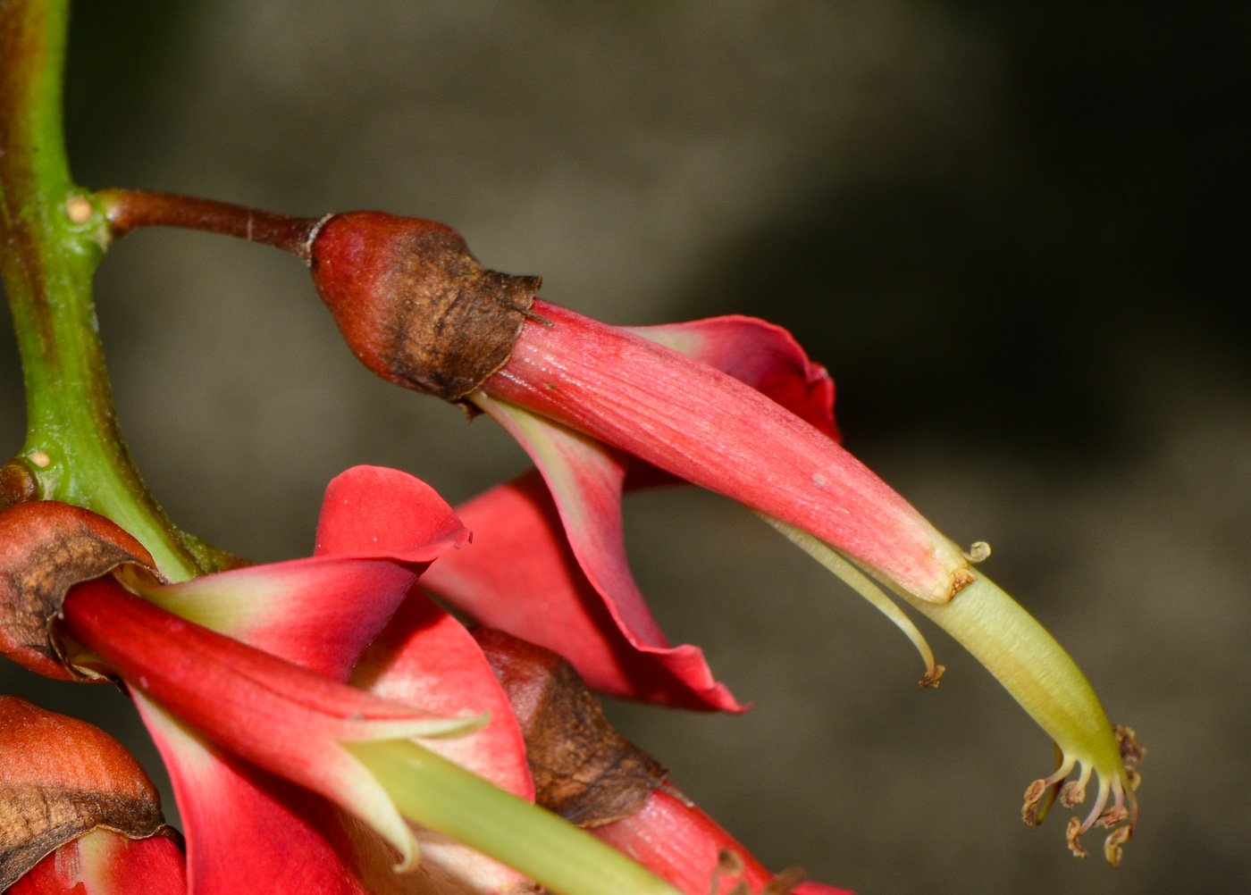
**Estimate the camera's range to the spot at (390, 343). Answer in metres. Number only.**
0.107

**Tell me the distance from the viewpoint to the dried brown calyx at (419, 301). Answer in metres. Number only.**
0.106

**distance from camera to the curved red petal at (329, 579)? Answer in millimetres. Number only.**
90

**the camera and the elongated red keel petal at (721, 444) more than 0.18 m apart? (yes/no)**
No.

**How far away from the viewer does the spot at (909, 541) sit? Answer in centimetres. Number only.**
10.3

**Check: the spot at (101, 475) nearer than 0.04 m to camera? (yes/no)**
No.

